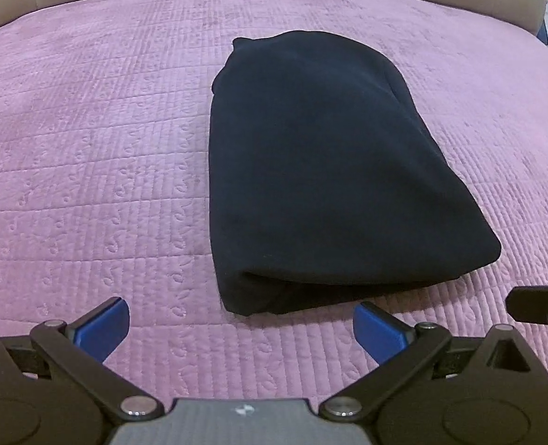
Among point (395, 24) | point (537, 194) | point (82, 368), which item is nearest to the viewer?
point (82, 368)

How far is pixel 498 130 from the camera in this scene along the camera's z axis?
0.463 m

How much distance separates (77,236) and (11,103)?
1.209ft

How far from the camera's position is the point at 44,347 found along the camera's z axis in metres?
0.073

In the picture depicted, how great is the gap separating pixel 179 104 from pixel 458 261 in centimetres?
38.7

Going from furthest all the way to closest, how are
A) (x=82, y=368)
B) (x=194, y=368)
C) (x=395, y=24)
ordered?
(x=395, y=24)
(x=194, y=368)
(x=82, y=368)

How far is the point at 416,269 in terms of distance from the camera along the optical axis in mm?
269

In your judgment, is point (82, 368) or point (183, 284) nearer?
point (82, 368)

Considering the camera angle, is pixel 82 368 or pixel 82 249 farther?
pixel 82 249

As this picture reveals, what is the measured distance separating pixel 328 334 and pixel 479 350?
0.210 m

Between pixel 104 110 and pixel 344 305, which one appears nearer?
pixel 344 305

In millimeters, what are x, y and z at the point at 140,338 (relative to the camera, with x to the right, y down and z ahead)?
(-112, 99, 272)

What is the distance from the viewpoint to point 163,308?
28.9cm

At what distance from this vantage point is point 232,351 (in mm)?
270

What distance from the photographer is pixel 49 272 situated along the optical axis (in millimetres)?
305

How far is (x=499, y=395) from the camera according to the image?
5.6 centimetres

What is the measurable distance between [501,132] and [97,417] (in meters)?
0.596

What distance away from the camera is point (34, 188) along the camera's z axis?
36.6 cm

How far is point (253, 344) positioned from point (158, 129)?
293 millimetres

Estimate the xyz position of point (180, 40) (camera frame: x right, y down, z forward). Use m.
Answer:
(-0.163, -0.328, 0.560)

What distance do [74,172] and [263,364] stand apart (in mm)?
316

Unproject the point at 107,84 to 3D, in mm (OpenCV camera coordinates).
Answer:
(-261, -220, 485)

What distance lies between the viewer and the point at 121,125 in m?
0.426
